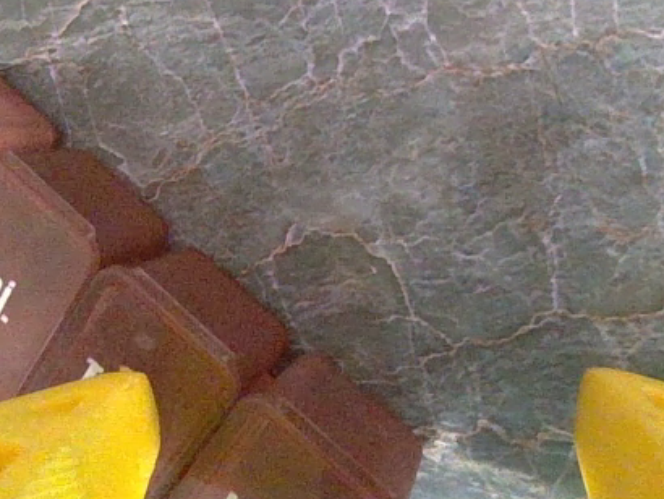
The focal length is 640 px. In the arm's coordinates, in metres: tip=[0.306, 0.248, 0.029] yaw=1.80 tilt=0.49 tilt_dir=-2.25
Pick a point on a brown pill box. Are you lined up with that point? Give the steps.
Brown pill box: pixel (26, 224)
Spot straight below the gripper: (390, 366)
Gap right in the picture ≈ -0.052 m
Gap up in the picture ≈ 0.025 m
Picture right, in the arm's axes = (cos(yaw), sin(yaw)) = (cos(1.80), sin(1.80)) = (-0.227, 0.974)
Picture up, in the arm's axes = (-sin(yaw), cos(yaw)) = (-0.974, -0.227)
Move = gap right × picture right + gap up × picture up = -0.052 × (-0.227, 0.974) + 0.025 × (-0.974, -0.227) = (-0.013, -0.056) m
New position = tip + move = (0.306, 0.248) + (-0.013, -0.056) = (0.293, 0.192) m
Length of the move = √((-0.013)² + (-0.056)²) = 0.057 m
Lined up (within 0.02 m)? 0.057 ≥ 0.02, so no
